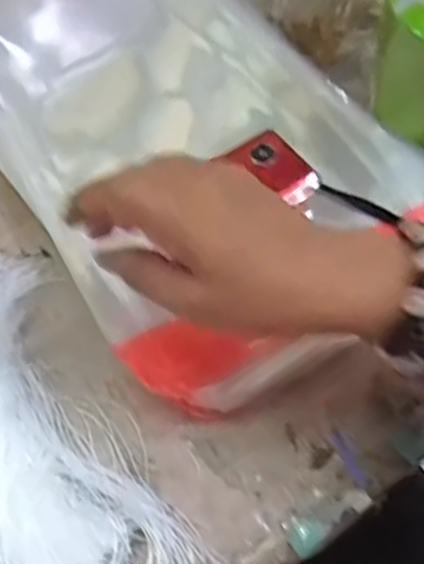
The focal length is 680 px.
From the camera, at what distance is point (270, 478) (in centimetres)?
38.8

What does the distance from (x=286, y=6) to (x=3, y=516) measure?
443mm

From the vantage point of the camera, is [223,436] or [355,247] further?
[223,436]

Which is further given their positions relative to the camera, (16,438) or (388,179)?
(388,179)

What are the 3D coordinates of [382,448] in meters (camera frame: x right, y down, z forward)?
(0.101, 0.099, 0.406)

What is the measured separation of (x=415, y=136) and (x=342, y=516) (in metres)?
0.285

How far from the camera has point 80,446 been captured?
1.258 ft

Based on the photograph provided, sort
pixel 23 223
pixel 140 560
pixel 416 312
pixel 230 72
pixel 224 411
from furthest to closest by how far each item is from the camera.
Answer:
pixel 230 72, pixel 23 223, pixel 224 411, pixel 140 560, pixel 416 312

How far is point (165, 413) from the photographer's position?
403 mm

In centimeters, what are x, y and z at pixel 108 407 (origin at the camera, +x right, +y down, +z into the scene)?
(-6.2, 7.6, 40.1)

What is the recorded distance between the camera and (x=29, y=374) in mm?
407

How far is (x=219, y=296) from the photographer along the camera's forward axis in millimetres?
311

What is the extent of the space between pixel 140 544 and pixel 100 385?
0.099 metres

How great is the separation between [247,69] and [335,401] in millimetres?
282

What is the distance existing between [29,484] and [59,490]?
0.017 meters

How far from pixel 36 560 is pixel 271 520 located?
13.0 cm

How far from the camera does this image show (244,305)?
0.311 metres

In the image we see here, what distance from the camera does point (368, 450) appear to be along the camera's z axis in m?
0.404

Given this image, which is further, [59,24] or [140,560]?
[59,24]

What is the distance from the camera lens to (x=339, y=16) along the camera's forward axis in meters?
0.567

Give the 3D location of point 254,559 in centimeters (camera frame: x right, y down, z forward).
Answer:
(2.3, 15.2, 36.5)

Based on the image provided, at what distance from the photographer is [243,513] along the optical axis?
0.376 m

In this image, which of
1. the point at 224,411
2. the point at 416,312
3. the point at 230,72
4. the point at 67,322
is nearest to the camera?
the point at 416,312
